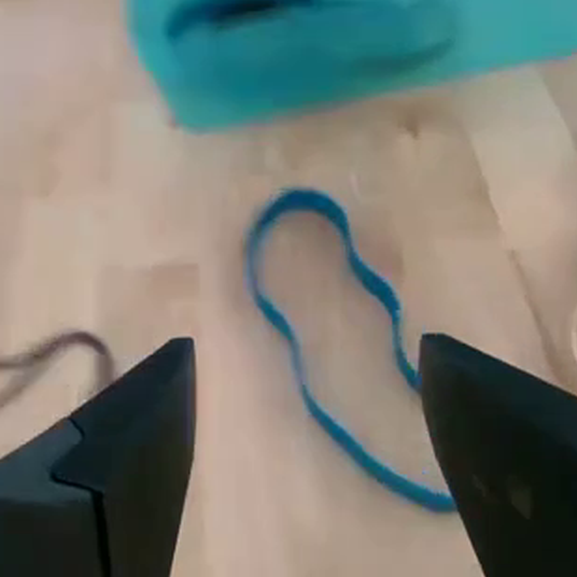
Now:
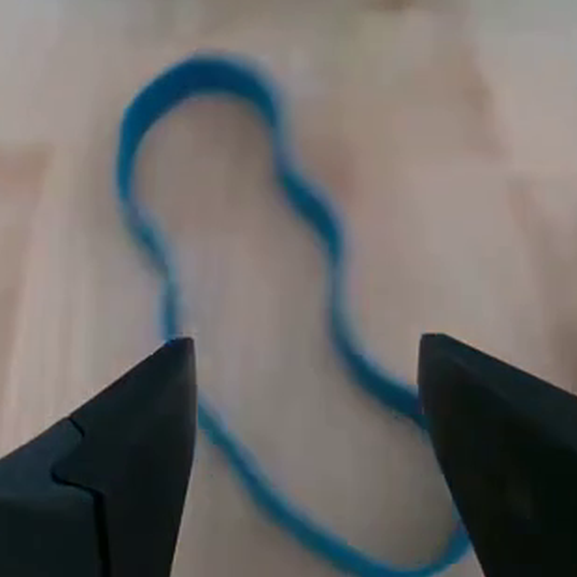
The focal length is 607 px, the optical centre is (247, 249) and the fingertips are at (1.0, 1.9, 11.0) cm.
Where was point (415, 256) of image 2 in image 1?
[446, 313]
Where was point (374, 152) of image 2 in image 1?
[411, 240]
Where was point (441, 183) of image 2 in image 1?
[459, 259]
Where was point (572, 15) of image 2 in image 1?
[544, 119]
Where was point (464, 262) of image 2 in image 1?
[479, 314]
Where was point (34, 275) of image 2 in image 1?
[206, 348]
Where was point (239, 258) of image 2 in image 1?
[335, 328]
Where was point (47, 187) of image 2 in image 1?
[201, 288]
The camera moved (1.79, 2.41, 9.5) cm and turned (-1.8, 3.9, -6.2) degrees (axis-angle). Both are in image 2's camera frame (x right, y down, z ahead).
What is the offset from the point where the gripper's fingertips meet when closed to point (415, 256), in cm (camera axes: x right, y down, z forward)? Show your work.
In image 1: (446, 313)
Lens distortion: small
With the camera's turn undone = (446, 313) rotated by (1.8, -3.9, 6.2) degrees = (394, 311)
Disparity in y = 311 - 256 = 55 px
Pixels from centre = 311 - 249 = 62 px
Depth = (focal length * move down - pixels from centre * move ahead) / disparity = (607 * 2.41 - 62 * 9.5) / 55 = (1462.87 - 589) / 55 = 873.87 / 55 = 15.9 cm
Right of the camera = (x - centre x) * depth / focal length = (415 - 247) * 15.9 / 607 = 4.4 cm
Down from the camera = (y - centre y) * depth / focal length = (256 - 249) * 15.9 / 607 = 0.2 cm
Offset = (right, down, depth) - fingertips = (4.4, 0.2, 15.9) - (1.0, 1.9, 11.0) = (3.4, -1.7, 4.9) cm
Between the fingers? no
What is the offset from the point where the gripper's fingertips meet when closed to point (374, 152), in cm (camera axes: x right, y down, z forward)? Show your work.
In image 1: (411, 240)
Lens distortion: small
With the camera's turn undone = (411, 240) rotated by (1.8, -3.9, 6.2) degrees = (369, 237)
Disparity in y = 237 - 152 = 85 px
Pixels from centre = 237 - 249 = -12 px
Depth = (focal length * move down - pixels from centre * move ahead) / disparity = (607 * 2.41 - (-12) * 9.5) / 85 = (1462.87 - (-114)) / 85 = 1576.87 / 85 = 18.6 cm
Right of the camera = (x - centre x) * depth / focal length = (374 - 247) * 18.6 / 607 = 3.9 cm
Down from the camera = (y - centre y) * depth / focal length = (152 - 249) * 18.6 / 607 = -3.0 cm
Offset = (right, down, depth) - fingertips = (3.9, -3.0, 18.6) - (1.0, 1.9, 11.0) = (2.9, -4.9, 7.6) cm
Between the fingers? no
